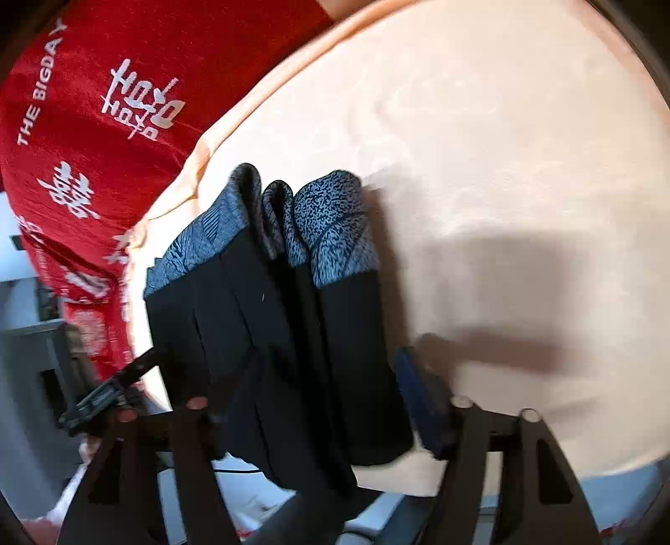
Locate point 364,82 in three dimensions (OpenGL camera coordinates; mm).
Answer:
(29, 175, -173)

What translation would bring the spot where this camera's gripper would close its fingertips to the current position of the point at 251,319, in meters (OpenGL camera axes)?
(-0.046, 0.017, -0.008)

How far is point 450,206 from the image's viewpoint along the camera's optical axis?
13.9 cm

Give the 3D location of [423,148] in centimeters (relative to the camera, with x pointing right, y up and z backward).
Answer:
(6.2, 9.0, -14.8)

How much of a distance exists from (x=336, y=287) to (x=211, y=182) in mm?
303

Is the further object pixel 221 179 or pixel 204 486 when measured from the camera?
pixel 221 179

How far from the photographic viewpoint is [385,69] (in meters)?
0.159

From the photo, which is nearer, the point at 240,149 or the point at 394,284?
the point at 394,284

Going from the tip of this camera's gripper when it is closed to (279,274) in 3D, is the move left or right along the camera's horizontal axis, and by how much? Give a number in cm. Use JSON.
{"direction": "left", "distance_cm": 2.7}

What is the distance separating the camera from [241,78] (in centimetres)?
25.4

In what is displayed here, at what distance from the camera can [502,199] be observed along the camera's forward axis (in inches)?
4.70

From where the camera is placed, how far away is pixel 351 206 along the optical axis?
124 millimetres

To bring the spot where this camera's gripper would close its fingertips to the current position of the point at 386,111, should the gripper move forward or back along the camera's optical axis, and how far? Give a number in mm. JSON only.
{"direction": "forward", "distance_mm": 34}

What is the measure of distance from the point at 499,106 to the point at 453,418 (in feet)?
0.576

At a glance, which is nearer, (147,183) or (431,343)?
(431,343)

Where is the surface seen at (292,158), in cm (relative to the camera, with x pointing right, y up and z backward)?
(-3.6, 11.8, -22.3)

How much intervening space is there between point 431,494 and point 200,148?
1.716ft

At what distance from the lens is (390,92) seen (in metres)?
0.160

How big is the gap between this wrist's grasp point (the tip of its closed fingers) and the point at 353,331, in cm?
1.9

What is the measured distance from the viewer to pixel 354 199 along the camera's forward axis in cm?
12.5

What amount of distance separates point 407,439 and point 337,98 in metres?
0.269

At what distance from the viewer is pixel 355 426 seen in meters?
0.119

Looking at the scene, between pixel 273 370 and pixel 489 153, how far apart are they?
0.179 m

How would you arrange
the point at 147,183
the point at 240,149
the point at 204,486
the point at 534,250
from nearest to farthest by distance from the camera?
the point at 204,486, the point at 534,250, the point at 240,149, the point at 147,183

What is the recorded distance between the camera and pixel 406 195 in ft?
0.513

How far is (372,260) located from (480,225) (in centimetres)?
7.1

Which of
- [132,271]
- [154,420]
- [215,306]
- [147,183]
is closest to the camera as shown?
[154,420]
